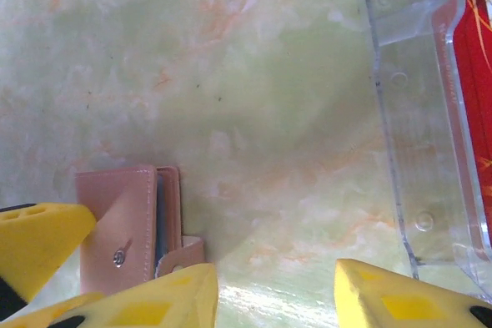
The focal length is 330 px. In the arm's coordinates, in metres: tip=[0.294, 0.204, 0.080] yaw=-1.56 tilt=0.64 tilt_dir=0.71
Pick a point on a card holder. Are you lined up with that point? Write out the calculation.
Card holder: pixel (117, 252)
Spot straight below the gripper: (335, 230)
Error right in the image: about -0.125 m
Error up in the image: about -0.019 m
Image right, in the arm's axes = (cos(yaw), sin(yaw)) = (cos(-1.56), sin(-1.56)) = (0.011, -1.000)
Image up, in the arm's axes = (-sin(yaw), cos(yaw)) = (1.000, 0.011)
Move = error right * image right + error up * image up = -0.125 * (0.011, -1.000) + (-0.019) * (1.000, 0.011) = (-0.020, 0.125) m
New position = tip + move = (0.294, 0.204) + (-0.020, 0.125) = (0.274, 0.329) m
Distance to move = sqrt((-0.020)^2 + 0.125^2) = 0.127 m
Lined up (within 0.02 m)? 0.127 >= 0.02, so no
